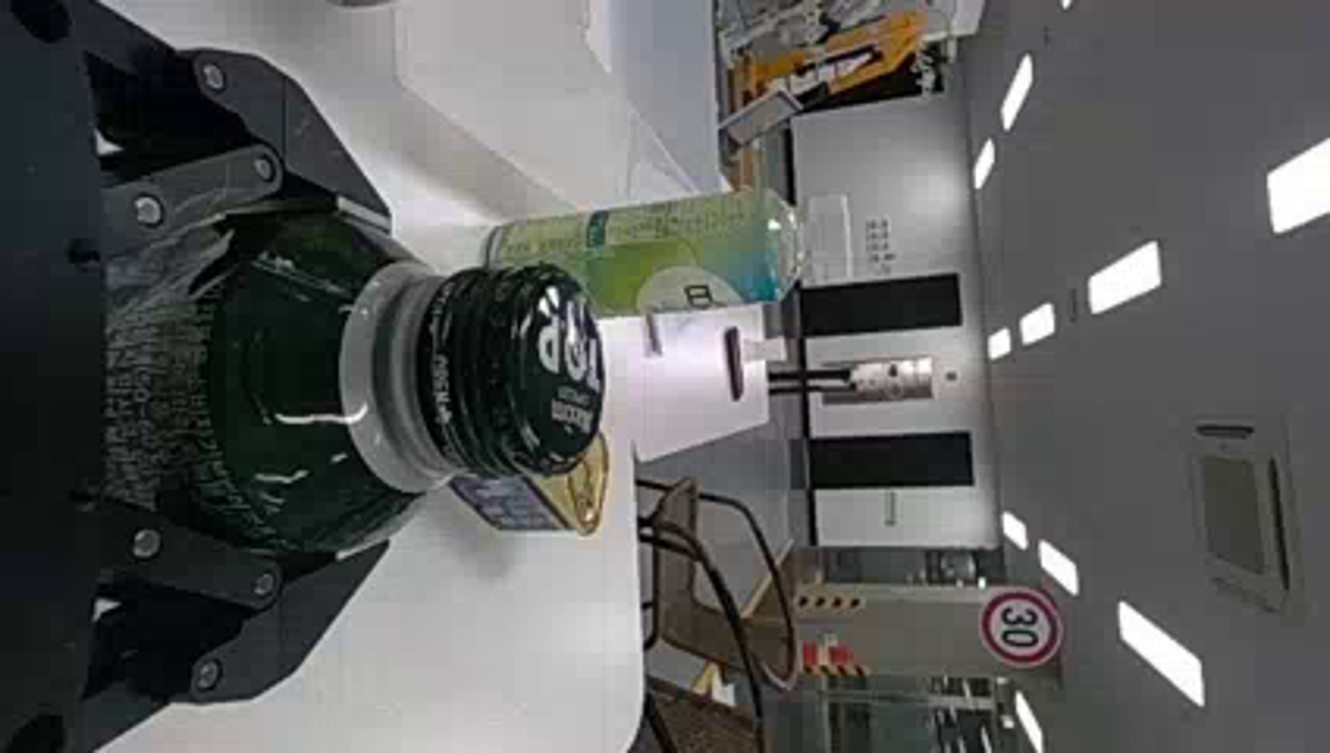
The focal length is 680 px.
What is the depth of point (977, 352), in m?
10.025
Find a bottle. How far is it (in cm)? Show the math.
Location: (704, 252)
Edges: (642, 208), (652, 308)
Apparent size = √((652 − 642)² + (308 − 208)²) = 100 px
True size ≈ 4.8 cm
Depth = focal length × true size / apparent size = 680 × 4.8 / 100 = 32.6 cm
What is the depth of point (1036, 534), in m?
7.470
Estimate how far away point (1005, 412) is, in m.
9.019
